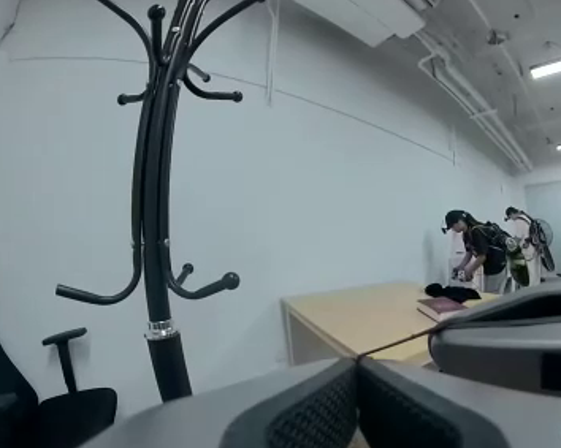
point [441, 246] minus point [149, 334] depth - 6.6 feet
range delta point [430, 230] minus point [295, 68] - 2.0 feet
distance between point [441, 246] and point [430, 230] - 1.0 feet
point [558, 141]–point [465, 369] distance - 21.7 feet
proximity winner point [465, 369] vs point [558, 141] - Point [465, 369]
point [164, 203] depth from viewpoint - 1.1 feet
3D distance between point [149, 334] and point [164, 203] - 0.6 feet
